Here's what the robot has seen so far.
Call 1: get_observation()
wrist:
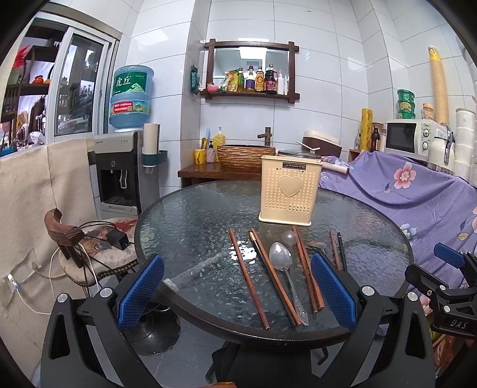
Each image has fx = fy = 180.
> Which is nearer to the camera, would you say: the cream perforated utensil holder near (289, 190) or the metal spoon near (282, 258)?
the metal spoon
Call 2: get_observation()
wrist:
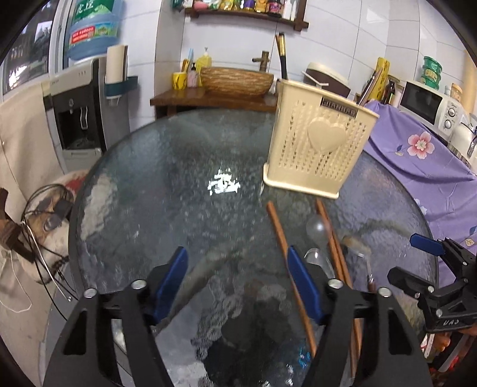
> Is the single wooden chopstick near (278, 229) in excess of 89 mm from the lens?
yes
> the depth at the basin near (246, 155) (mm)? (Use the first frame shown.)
1031 mm
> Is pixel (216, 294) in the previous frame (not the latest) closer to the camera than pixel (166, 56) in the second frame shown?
yes
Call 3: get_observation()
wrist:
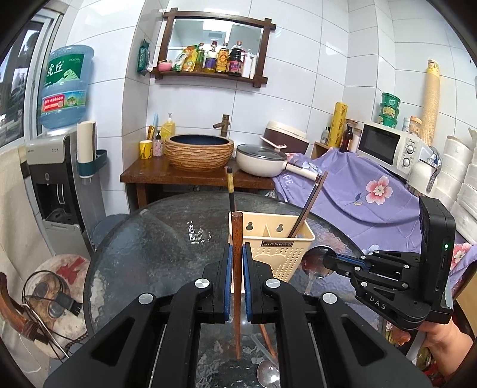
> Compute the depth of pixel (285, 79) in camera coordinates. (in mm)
1083 mm
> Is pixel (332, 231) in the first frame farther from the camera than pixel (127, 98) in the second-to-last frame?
no
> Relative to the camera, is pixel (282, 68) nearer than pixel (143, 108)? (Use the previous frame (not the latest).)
yes
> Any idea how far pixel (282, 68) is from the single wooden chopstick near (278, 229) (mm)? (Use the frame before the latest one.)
226 mm
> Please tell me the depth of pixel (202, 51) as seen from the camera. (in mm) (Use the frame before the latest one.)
884 mm
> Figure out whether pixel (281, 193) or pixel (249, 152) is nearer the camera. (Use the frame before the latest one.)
pixel (281, 193)
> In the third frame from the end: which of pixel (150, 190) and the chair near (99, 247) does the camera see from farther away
pixel (150, 190)
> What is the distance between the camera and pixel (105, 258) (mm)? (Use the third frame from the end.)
404 mm
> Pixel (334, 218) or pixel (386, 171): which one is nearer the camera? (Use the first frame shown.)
pixel (334, 218)
